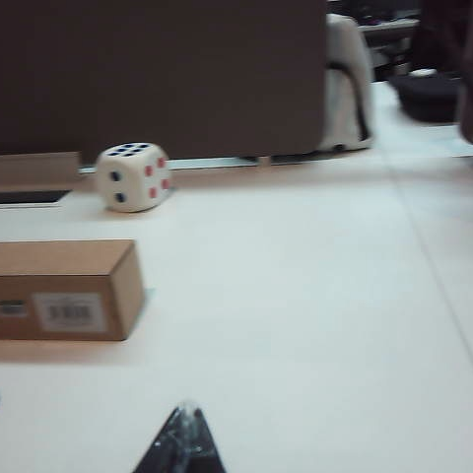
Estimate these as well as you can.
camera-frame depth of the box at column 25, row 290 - 38.1 centimeters
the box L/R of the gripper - left
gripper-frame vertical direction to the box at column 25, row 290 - down
